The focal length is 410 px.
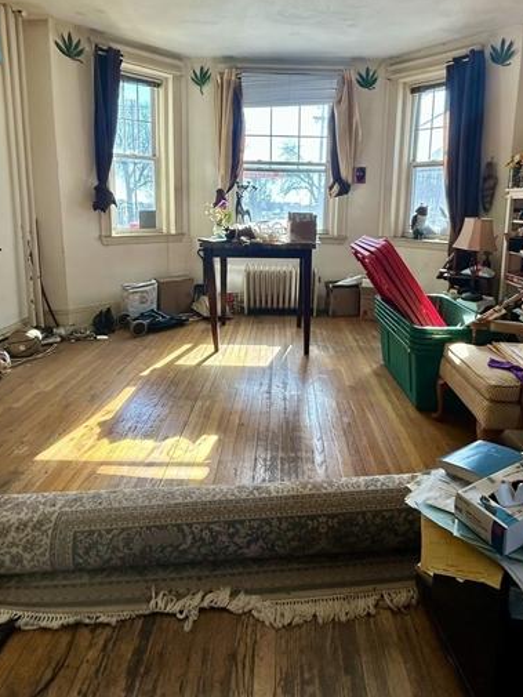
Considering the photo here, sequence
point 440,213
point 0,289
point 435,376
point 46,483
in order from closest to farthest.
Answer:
1. point 46,483
2. point 435,376
3. point 0,289
4. point 440,213

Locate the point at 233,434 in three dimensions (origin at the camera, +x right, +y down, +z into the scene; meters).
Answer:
(-0.14, 0.41, 2.25)

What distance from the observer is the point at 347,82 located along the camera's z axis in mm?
3794

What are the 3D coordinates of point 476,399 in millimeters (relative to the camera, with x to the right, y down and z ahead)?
(994, 212, 1917)

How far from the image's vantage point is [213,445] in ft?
7.04

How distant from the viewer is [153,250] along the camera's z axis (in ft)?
14.3

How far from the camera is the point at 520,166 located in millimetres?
3033

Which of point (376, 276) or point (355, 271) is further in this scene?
point (355, 271)

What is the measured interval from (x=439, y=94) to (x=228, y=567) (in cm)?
438

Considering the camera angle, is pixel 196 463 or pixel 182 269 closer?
pixel 196 463

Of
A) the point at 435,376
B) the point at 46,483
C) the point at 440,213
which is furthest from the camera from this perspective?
the point at 440,213

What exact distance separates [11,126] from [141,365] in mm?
2231

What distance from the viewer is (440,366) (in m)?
2.34

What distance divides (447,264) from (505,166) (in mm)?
957

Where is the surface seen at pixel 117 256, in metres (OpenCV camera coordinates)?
(-1.45, -0.98, 4.13)

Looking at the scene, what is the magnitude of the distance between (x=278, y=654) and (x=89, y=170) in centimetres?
391

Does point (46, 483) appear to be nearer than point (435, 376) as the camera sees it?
Yes

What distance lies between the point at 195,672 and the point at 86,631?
13.2 inches

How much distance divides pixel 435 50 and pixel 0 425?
4565 millimetres

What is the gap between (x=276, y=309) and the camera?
450cm

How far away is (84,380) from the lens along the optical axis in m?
2.91

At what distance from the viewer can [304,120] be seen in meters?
4.09

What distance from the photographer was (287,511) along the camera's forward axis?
1.44 meters
